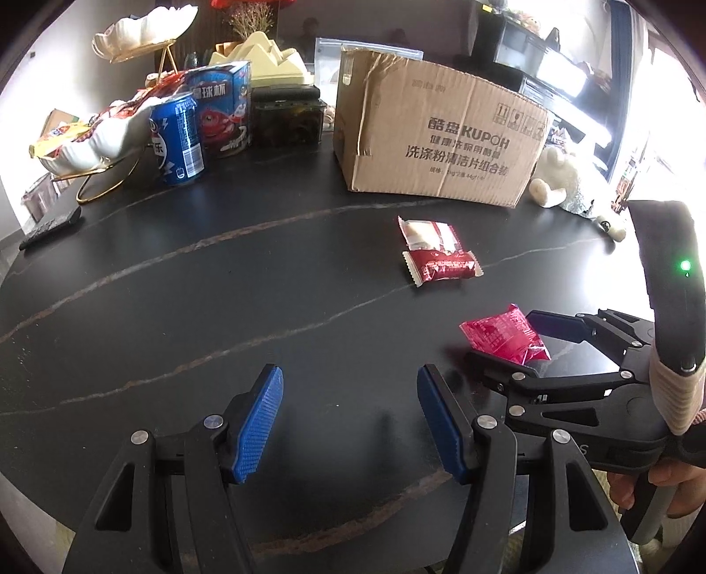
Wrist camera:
### What is the distance between the camera and the cardboard box at pixel (436, 146) (cm)? Round it. Reply in plain English.
From the lens, the cardboard box at pixel (436, 146) is about 23 centimeters away.

### Looking at this photo, is the point at (568, 213) or the point at (294, 425) farther from where the picture was taken? Reply in plain English.
In terms of distance to the camera, between the point at (568, 213) and the point at (294, 425) the larger belongs to the point at (568, 213).

### depth from camera for the point at (529, 137)
I need it in cm. Round it. Reply in plain English.
The camera is separated from the point at (529, 137) by 22 centimeters.

### Depth of the point at (148, 424) from the viewer (cm)? Round it. Reply in plain English.
Looking through the camera, the point at (148, 424) is about 12 centimeters away.

### So how far away from us is the point at (482, 312) in this picture (cm)? Round it. Reply in plain English.
From where the picture was taken, the point at (482, 312) is about 20 centimeters away.

